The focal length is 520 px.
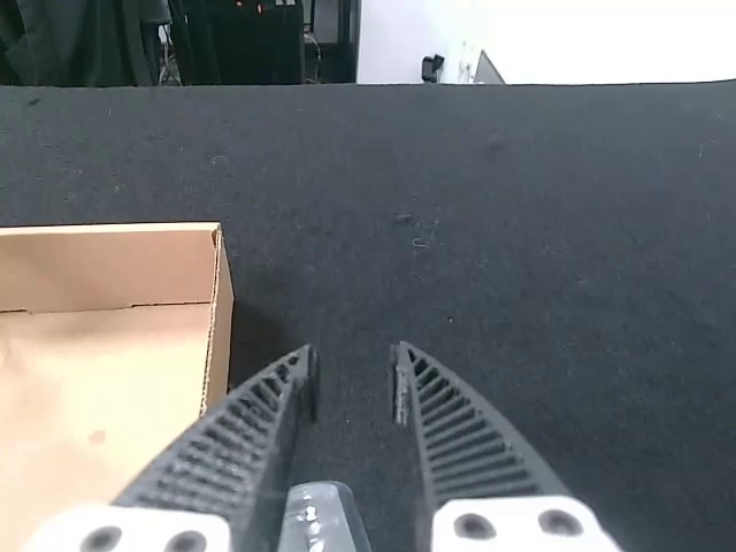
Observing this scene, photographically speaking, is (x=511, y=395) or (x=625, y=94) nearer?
(x=511, y=395)

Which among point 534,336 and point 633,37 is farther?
point 633,37

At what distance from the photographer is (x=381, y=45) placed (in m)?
1.351

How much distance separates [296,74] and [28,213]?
103.9cm

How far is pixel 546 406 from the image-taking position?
24.7 centimetres

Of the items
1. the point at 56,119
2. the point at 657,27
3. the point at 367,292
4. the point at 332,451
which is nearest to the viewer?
the point at 332,451

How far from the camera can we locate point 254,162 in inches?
14.26

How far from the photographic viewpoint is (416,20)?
133.6 centimetres

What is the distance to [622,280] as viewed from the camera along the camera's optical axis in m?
0.300

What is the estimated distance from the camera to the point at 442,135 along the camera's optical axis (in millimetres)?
384

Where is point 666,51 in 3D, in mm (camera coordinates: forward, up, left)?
(695, 291, -406)

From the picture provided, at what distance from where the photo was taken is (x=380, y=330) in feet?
0.892

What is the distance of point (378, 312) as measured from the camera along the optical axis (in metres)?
0.280

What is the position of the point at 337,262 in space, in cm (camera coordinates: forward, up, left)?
(30.5, 0.4, 1.4)

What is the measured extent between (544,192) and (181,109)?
0.276 m

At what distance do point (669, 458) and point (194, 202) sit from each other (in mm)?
293

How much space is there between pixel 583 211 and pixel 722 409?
143 mm

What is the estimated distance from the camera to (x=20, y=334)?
10.62 inches

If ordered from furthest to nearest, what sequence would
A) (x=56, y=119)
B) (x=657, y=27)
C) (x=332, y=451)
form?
(x=657, y=27)
(x=56, y=119)
(x=332, y=451)

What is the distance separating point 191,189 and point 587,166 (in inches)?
10.78

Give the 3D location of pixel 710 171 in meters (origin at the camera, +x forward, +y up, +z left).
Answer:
(0.375, 0.070, -0.250)

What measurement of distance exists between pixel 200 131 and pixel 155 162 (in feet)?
0.142
